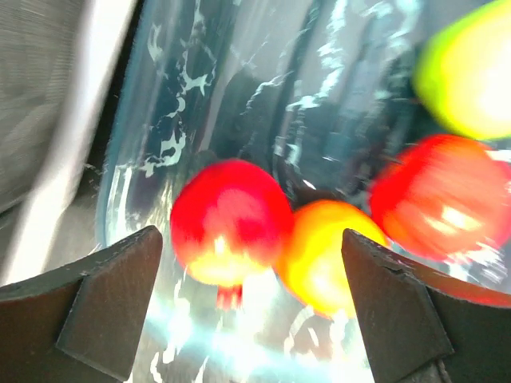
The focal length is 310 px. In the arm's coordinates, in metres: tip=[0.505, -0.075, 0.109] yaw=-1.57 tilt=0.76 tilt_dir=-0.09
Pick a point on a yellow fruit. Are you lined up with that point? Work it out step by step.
Yellow fruit: pixel (461, 76)
Where the gripper would land if lowered straight down: (249, 226)
Error right in the picture ≈ 0.119 m
Error up in the picture ≈ 0.084 m
Picture right, in the arm's axes = (cos(yaw), sin(yaw)) = (cos(-1.57), sin(-1.57)) = (0.001, -1.000)
Picture up, in the arm's axes = (-sin(yaw), cos(yaw)) = (1.000, 0.001)
Move = error right · picture right + error up · picture up = 0.119 · (0.001, -1.000) + 0.084 · (1.000, 0.001) = (0.084, -0.119) m
Goal = tip + move = (0.505, -0.075) + (0.084, -0.119) = (0.589, -0.194) m
Distance to move = √(0.084² + (-0.119)²) = 0.146 m
Lined up (within 0.02 m)? 0.146 ≥ 0.02, so no
